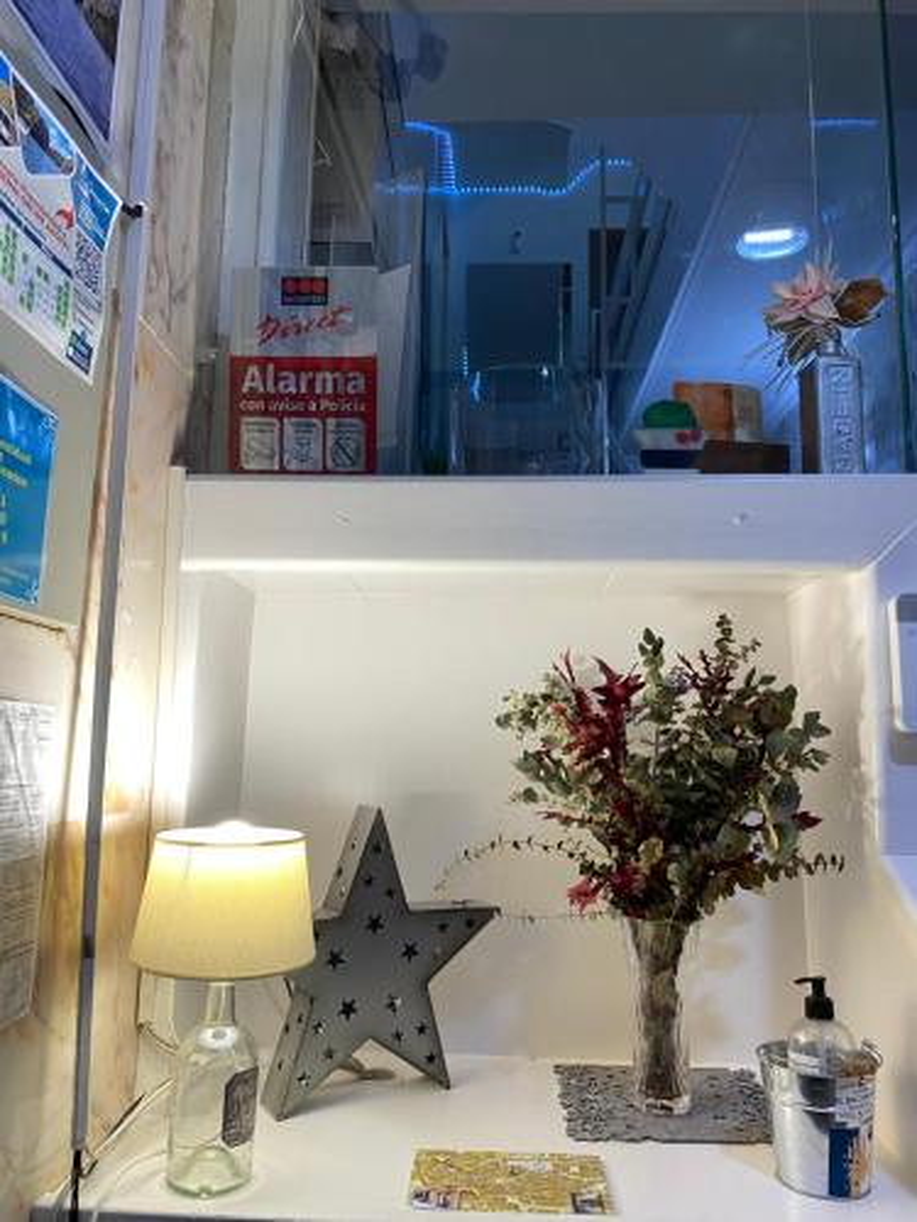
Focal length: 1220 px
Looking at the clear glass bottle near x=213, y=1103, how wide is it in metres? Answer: 0.08
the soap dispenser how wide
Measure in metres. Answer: 0.07
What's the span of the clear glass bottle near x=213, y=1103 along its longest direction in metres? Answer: 0.21
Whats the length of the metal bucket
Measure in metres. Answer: 0.16
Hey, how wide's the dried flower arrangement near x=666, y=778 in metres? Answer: 0.34
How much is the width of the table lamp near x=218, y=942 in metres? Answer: 0.17
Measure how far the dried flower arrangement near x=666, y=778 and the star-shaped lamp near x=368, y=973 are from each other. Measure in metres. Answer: 0.42
